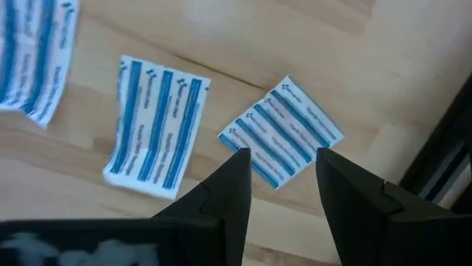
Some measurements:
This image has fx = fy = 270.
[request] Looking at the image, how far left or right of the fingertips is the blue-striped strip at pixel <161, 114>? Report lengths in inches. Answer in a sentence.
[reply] The side offset from the fingertips to the blue-striped strip at pixel <161, 114> works out to 3.1 in to the left.
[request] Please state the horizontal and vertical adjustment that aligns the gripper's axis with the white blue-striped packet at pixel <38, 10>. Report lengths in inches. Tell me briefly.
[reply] You'd move 5.4 in to the left and 2.3 in up.
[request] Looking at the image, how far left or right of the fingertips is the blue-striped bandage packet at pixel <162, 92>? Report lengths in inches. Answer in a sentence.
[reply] The side offset from the fingertips to the blue-striped bandage packet at pixel <162, 92> works out to 3.0 in to the left.
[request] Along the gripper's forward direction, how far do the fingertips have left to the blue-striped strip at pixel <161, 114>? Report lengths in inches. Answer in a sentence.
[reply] The gripper's remaining advance to be level with the blue-striped strip at pixel <161, 114> is 2.9 in.
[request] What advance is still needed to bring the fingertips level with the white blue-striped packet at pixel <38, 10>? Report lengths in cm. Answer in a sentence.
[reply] The axial distance from the jaws to the white blue-striped packet at pixel <38, 10> is 6.7 cm.
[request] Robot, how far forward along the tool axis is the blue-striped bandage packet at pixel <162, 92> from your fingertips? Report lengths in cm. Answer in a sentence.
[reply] The axial distance from the jaws to the blue-striped bandage packet at pixel <162, 92> is 7.3 cm.
